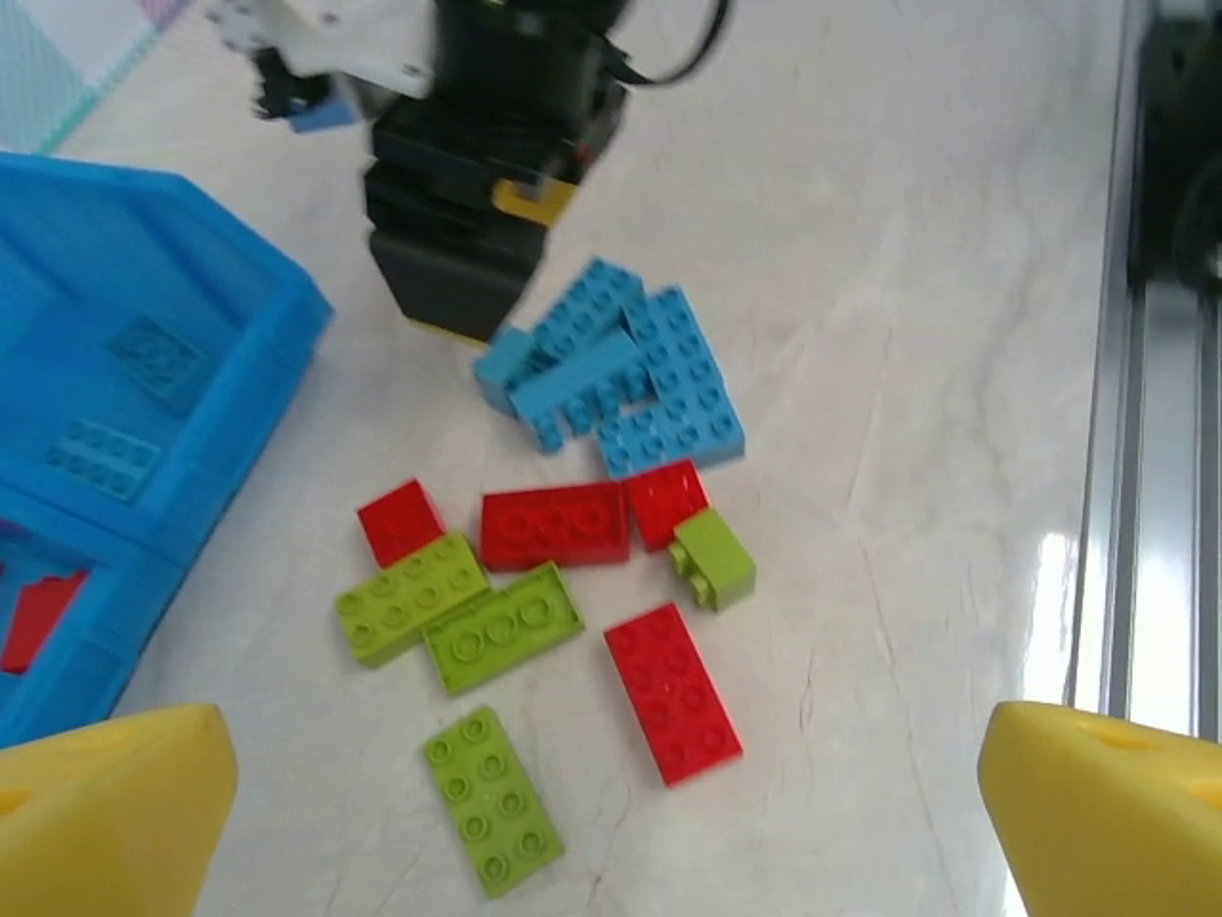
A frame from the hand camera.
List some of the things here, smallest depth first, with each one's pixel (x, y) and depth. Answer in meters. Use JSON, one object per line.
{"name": "green toy brick", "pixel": [506, 833], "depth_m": 0.282}
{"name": "red toy brick", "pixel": [678, 711], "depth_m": 0.285}
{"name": "green toy brick", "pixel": [705, 553], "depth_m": 0.300}
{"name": "blue toy brick", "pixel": [86, 663], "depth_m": 0.304}
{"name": "green toy brick", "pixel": [386, 616], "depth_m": 0.318}
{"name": "green toy brick", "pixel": [495, 633], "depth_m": 0.322}
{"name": "red toy brick", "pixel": [587, 524], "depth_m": 0.326}
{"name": "red toy brick", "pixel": [661, 497], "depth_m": 0.328}
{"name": "red toy brick", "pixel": [400, 524], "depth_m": 0.340}
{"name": "blue toy brick", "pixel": [703, 426], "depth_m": 0.341}
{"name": "blue toy brick", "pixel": [587, 388], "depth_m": 0.347}
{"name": "blue toy brick", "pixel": [676, 350], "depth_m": 0.362}
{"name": "blue toy brick", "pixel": [115, 463], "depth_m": 0.380}
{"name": "blue toy brick", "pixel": [594, 304], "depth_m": 0.382}
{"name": "blue toy brick", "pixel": [167, 365], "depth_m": 0.402}
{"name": "blue plastic bin", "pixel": [151, 342], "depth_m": 0.411}

